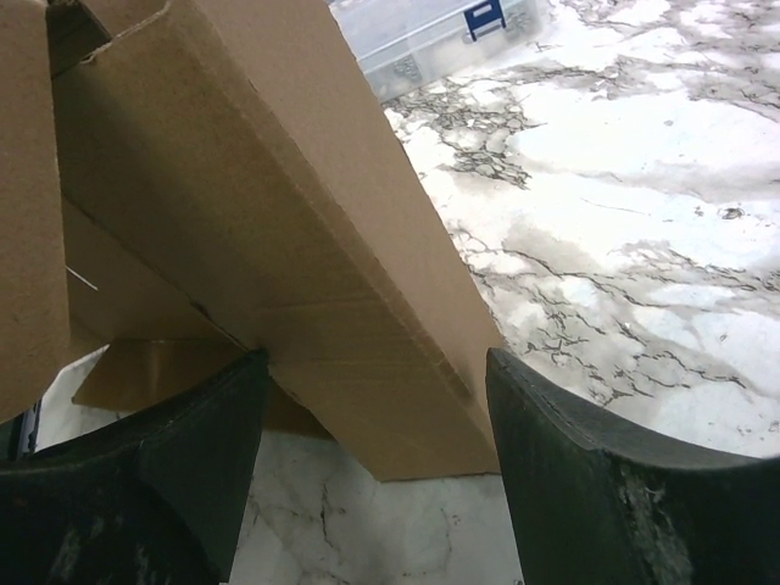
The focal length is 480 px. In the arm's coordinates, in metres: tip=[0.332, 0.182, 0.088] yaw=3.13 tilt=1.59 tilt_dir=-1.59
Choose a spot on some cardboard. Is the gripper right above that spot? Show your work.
Cardboard: pixel (228, 145)
Going straight down, the gripper lands at: (375, 358)
Gap right in the image ≈ 0.008 m (as if seen from straight overhead; perspective puts the point's pixel left of the landing spot)
Gap up in the image ≈ -0.001 m
Image right, in the arm's axes = (cos(yaw), sin(yaw)) = (cos(3.13), sin(3.13)) = (-1.000, 0.012)
Image up, in the arm's axes = (-sin(yaw), cos(yaw)) = (-0.012, -1.000)
Move = gap right × image right + gap up × image up = 0.008 × (-1.000, 0.012) + (-0.001) × (-0.012, -1.000) = (-0.008, 0.001) m
New position = tip + move = (0.332, 0.182) + (-0.008, 0.001) = (0.324, 0.183) m
Distance to move = √((-0.008)² + 0.001²) = 0.008 m
Lined up (within 0.02 m)? 0.008 < 0.02, so yes
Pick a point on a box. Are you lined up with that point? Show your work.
Box: pixel (407, 43)
Going straight down, the gripper lands at: (375, 358)
Gap right in the image ≈ 0.005 m
Gap up in the image ≈ 0.316 m
Image right, in the arm's axes = (cos(yaw), sin(yaw)) = (cos(3.13), sin(3.13)) = (-1.000, 0.012)
Image up, in the arm's axes = (-sin(yaw), cos(yaw)) = (-0.012, -1.000)
Move = gap right × image right + gap up × image up = 0.005 × (-1.000, 0.012) + 0.316 × (-0.012, -1.000) = (-0.009, -0.316) m
New position = tip + move = (0.332, 0.182) + (-0.009, -0.316) = (0.323, -0.134) m
Distance to move = √((-0.009)² + (-0.316)²) = 0.316 m
Lined up (within 0.02 m)? 0.316 ≥ 0.02, so no
